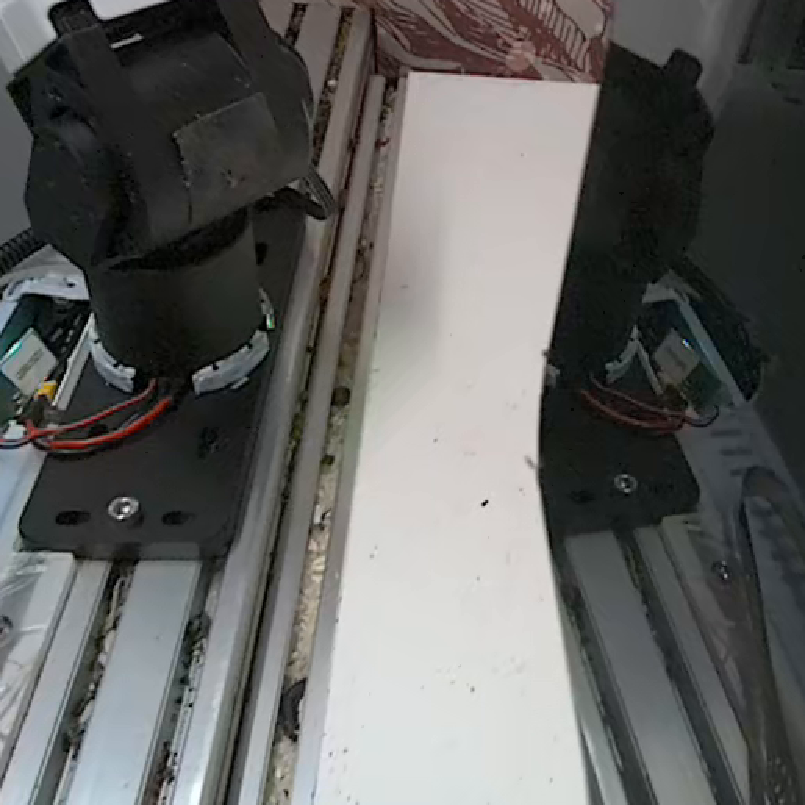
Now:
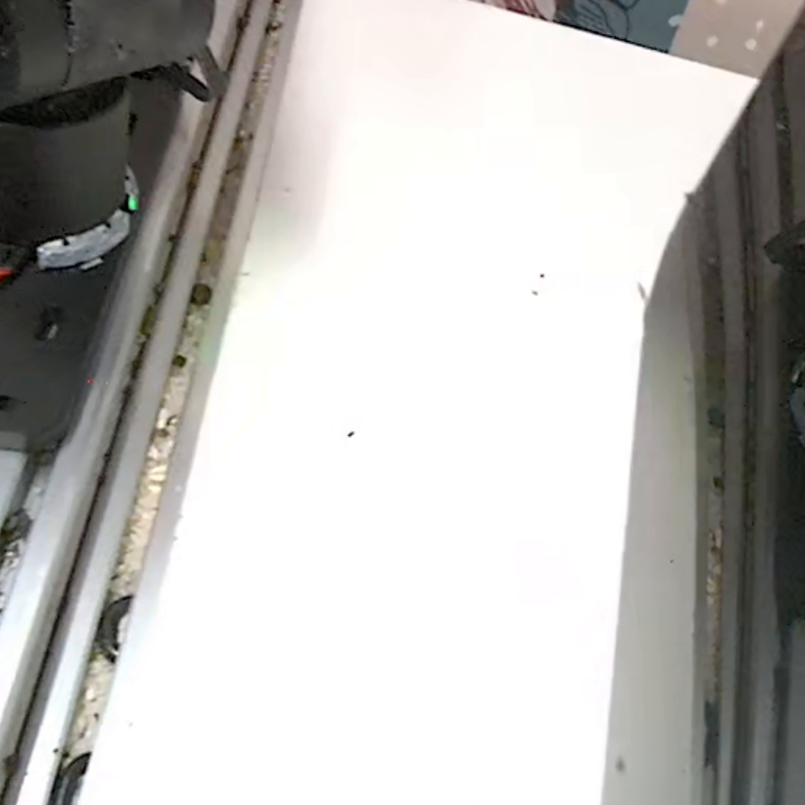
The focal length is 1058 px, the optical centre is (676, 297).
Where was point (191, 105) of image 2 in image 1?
[314, 226]
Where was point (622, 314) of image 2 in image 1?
hidden
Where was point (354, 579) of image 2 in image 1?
[502, 638]
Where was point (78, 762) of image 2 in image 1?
out of view
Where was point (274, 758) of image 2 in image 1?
out of view
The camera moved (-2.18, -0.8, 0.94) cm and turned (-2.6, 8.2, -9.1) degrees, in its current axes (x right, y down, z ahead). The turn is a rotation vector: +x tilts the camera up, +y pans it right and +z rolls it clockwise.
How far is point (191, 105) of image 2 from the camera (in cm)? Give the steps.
Same point in image 1: (314, 226)
Lens distortion: small, but non-square pixels can throw off triangulation
Depth ≈ 48.2 cm
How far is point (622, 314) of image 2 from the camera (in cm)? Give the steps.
Same point in image 1: hidden, so can't triangulate
Depth ≈ 49.2 cm
